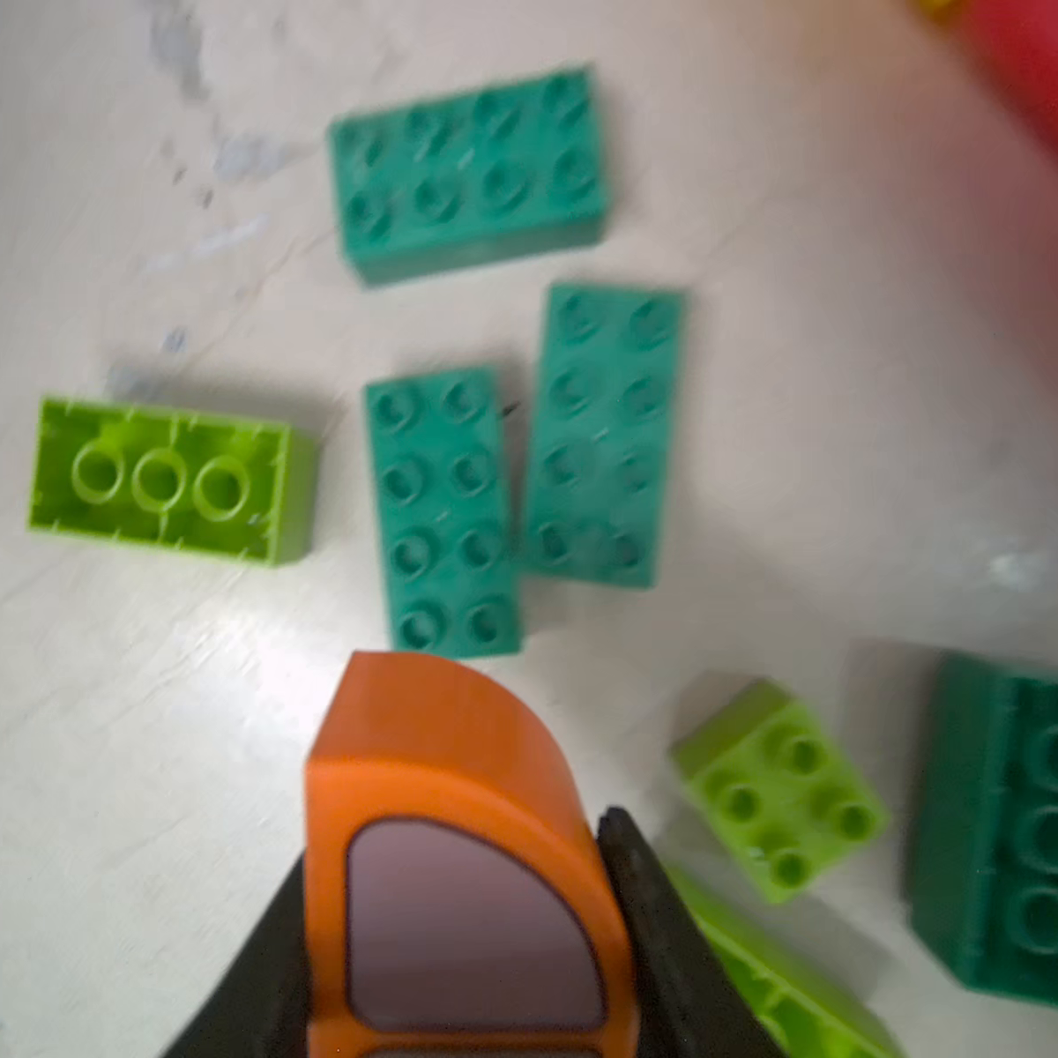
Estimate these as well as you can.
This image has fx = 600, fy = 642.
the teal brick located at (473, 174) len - 6.3 cm.
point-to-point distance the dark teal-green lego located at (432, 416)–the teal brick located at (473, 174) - 5.4 cm.
